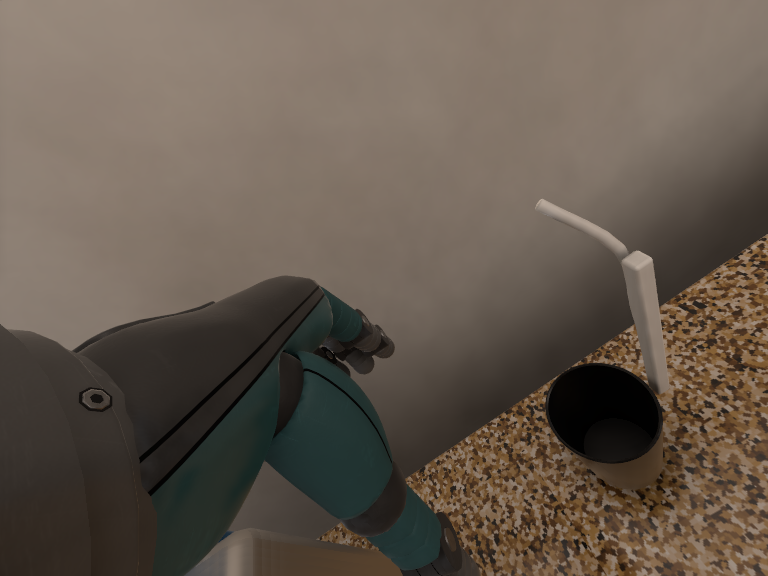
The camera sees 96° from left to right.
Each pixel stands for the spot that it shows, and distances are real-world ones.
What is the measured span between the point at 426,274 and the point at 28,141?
0.51 metres

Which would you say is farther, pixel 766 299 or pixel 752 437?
pixel 766 299

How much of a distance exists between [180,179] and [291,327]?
1.296ft

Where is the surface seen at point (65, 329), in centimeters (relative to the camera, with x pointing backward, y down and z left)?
(-46.1, 5.5, 42.6)

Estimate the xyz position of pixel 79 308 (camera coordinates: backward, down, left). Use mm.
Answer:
(-451, 27, 398)

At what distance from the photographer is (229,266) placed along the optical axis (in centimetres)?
47.9

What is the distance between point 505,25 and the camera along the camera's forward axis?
1.353 ft

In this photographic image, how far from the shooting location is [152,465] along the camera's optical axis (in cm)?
5.0

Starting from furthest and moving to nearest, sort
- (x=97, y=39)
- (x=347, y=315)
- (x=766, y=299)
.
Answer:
(x=766, y=299)
(x=97, y=39)
(x=347, y=315)

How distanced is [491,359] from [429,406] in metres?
0.18

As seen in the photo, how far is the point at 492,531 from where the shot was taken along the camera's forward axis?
14.07 inches

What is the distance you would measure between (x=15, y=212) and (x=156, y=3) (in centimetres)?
26.8

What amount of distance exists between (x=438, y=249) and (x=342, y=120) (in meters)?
0.25

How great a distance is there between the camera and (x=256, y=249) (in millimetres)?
477

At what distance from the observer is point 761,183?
0.72 meters

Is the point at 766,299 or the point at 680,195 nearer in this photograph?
the point at 766,299

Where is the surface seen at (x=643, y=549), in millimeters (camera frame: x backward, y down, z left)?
(-290, 220, -218)

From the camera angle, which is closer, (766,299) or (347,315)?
(347,315)

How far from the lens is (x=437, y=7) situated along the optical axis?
0.38m

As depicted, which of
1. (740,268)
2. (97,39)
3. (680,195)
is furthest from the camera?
(680,195)

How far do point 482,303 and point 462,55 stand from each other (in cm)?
41.5

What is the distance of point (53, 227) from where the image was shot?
0.39 metres

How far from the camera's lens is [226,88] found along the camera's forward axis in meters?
0.37
